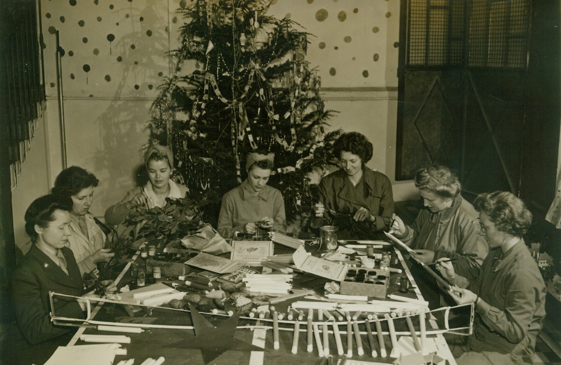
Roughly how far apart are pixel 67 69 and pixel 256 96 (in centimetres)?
212

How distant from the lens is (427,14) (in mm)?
4973

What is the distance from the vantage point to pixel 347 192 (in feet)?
14.9

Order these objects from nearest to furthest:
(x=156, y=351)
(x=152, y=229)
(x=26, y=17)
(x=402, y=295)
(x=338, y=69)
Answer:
(x=156, y=351) → (x=402, y=295) → (x=152, y=229) → (x=26, y=17) → (x=338, y=69)

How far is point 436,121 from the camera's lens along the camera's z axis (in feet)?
17.9

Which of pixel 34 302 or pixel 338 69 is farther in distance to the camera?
pixel 338 69

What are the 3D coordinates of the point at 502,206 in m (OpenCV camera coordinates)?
(1.25, 0.14, 2.79)

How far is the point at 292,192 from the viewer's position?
5203 millimetres

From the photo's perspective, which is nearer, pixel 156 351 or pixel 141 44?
pixel 156 351

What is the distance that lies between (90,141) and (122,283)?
313cm

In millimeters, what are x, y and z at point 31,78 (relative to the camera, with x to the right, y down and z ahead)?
(-2364, -985, 4727)

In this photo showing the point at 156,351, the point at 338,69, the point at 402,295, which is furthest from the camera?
the point at 338,69

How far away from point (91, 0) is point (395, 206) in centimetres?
394

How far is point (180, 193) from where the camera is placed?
4.36 meters

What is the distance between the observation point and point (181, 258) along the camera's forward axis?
3279mm

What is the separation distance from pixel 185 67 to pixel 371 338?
13.2ft

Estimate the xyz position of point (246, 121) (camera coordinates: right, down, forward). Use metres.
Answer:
(-0.35, -0.63, 5.09)

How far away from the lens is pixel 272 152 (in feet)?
16.3

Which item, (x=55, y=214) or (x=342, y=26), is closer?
(x=55, y=214)

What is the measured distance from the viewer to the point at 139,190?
428 centimetres

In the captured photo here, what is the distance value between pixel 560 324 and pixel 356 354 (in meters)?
1.51

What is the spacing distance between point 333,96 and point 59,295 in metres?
3.71

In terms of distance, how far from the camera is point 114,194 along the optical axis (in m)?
5.82
